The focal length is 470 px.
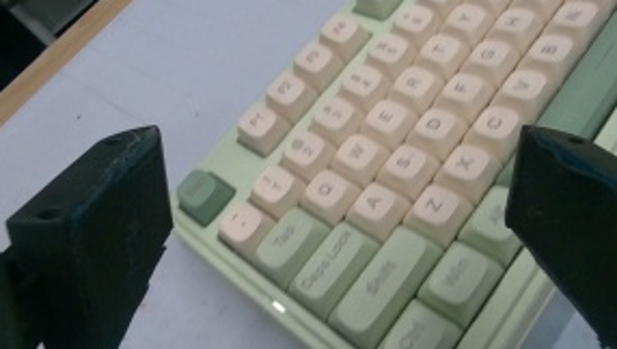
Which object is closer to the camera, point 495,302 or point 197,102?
point 495,302

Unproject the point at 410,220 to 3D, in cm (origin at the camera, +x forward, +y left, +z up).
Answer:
(15.6, -3.4, -1.6)

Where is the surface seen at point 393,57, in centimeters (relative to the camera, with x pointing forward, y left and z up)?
(19.3, -3.5, 4.8)

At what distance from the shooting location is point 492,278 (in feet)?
0.459

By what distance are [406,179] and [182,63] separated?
206 millimetres

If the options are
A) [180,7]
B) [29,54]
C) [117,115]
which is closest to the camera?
[117,115]

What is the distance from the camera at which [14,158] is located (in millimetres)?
328

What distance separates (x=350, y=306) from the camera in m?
0.145

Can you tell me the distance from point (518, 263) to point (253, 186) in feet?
0.318

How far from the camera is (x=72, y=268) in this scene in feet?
0.231

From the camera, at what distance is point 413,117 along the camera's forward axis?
0.592 ft

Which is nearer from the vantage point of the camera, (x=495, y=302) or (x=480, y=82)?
(x=495, y=302)

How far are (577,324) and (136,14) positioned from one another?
1.202ft

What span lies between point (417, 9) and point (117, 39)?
257 millimetres

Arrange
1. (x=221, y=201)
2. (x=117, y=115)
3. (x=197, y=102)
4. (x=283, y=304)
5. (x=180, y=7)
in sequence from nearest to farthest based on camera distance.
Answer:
(x=283, y=304) < (x=221, y=201) < (x=197, y=102) < (x=117, y=115) < (x=180, y=7)

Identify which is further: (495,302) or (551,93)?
(551,93)

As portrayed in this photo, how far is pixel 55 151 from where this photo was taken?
31.3 cm

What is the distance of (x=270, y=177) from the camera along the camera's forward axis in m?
0.181

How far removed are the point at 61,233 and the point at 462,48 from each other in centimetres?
16.6

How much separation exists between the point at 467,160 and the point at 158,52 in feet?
0.820

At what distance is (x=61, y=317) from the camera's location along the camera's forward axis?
0.073 m

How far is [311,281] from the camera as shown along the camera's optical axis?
0.509 ft

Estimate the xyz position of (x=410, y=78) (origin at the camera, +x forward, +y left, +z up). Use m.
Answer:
(0.187, -0.041, 0.038)
